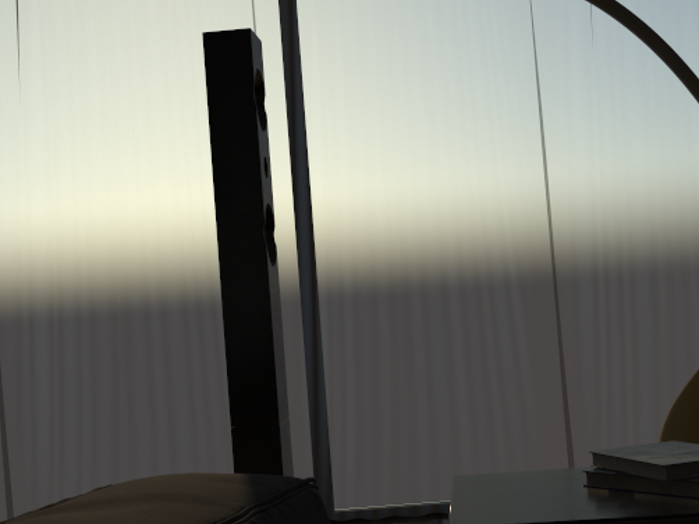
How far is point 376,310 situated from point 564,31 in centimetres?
134

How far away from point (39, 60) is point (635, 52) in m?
2.35

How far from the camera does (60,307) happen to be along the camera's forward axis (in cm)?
478

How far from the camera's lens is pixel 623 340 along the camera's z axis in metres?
4.77

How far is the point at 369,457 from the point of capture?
188 inches

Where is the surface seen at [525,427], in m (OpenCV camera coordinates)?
(0.68, 0.64, 4.75)

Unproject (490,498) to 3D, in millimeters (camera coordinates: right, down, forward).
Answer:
(202, 338, 1751)

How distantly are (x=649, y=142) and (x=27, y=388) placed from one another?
2.60 metres

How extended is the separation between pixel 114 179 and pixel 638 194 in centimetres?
206

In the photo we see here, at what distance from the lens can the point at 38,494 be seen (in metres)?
4.76

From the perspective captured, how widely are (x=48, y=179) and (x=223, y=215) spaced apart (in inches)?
127

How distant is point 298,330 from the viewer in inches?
190

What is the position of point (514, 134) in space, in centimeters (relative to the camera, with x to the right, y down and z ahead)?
(65, -50, 479)

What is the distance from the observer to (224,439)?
4801mm

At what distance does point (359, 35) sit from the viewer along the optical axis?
4.79m

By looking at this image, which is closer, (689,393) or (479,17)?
(689,393)

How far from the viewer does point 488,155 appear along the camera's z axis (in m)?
4.78

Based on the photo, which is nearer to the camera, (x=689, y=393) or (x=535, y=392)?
(x=689, y=393)

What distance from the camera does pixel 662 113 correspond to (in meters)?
4.83

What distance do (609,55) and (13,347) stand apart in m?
2.61

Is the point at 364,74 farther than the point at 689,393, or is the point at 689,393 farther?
the point at 364,74
